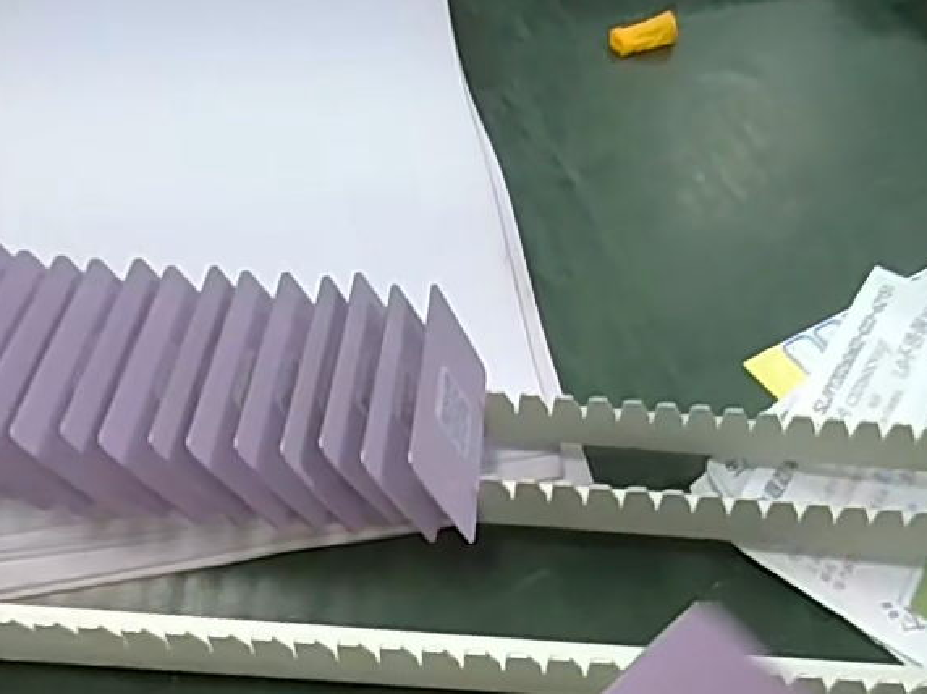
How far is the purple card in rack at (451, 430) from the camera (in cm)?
33.9
